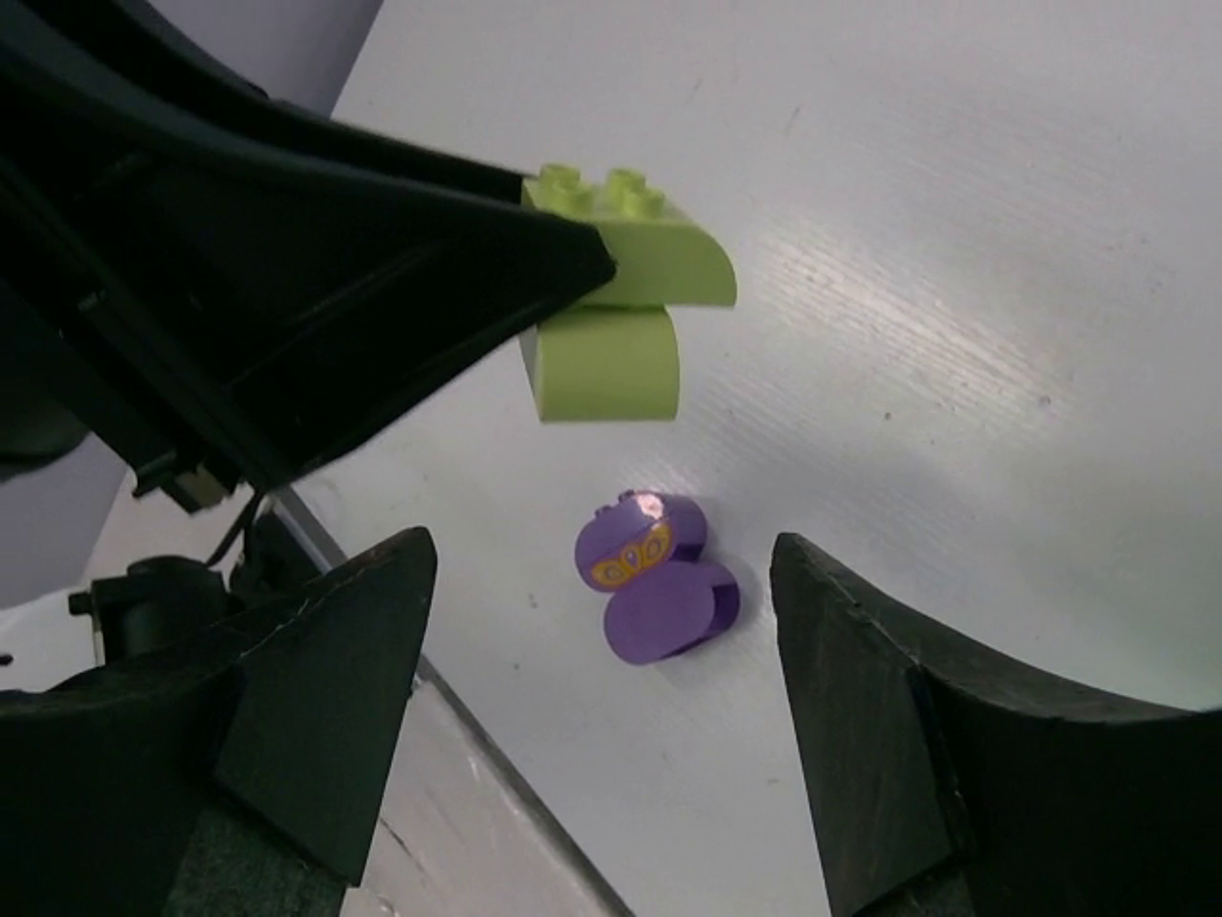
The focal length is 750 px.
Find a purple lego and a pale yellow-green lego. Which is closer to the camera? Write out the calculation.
Purple lego: pixel (676, 600), depth ≈ 35.1 cm
Pale yellow-green lego: pixel (669, 262), depth ≈ 16.5 cm
Compare the depths: 16.5 < 35.1
Closer: pale yellow-green lego
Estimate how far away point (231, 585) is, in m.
0.573
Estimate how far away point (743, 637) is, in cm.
36.5
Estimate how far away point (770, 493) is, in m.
0.365
